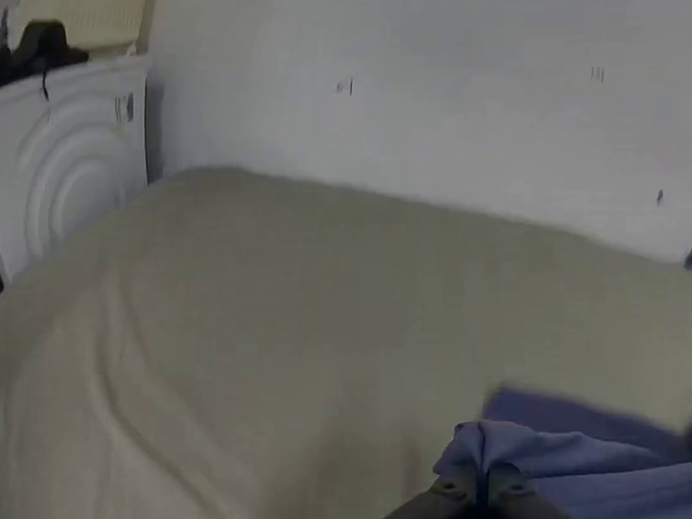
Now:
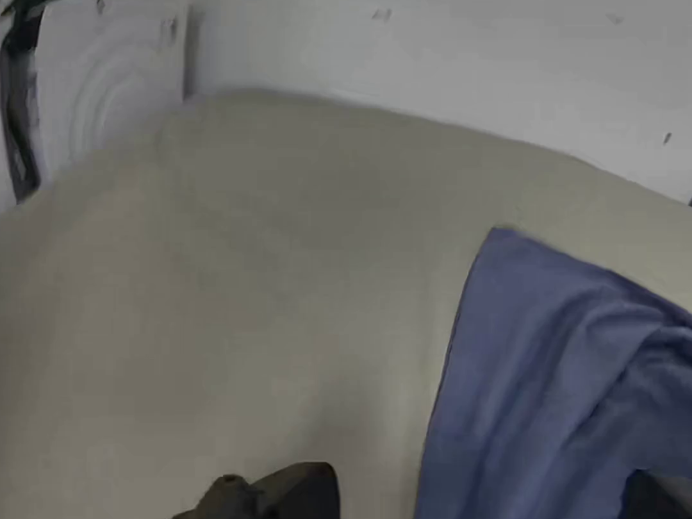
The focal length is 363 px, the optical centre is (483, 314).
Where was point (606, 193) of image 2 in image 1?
[595, 274]
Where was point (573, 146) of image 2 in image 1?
[558, 215]
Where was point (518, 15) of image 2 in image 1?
[490, 76]
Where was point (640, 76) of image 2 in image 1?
[626, 132]
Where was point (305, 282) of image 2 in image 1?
[235, 475]
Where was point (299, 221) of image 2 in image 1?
[232, 379]
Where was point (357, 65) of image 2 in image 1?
[323, 140]
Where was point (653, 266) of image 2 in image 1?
[648, 376]
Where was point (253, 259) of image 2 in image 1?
[181, 438]
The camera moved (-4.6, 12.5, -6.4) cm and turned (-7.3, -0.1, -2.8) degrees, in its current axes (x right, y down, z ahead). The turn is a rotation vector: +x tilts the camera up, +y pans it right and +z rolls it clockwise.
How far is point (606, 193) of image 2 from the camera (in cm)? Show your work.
Same point in image 1: (595, 274)
Lens distortion: too large to triangulate
Estimated depth ~ 85.5 cm
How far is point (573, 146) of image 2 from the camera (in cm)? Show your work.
Same point in image 1: (558, 215)
Lens distortion: too large to triangulate
Estimated depth ~ 107.9 cm
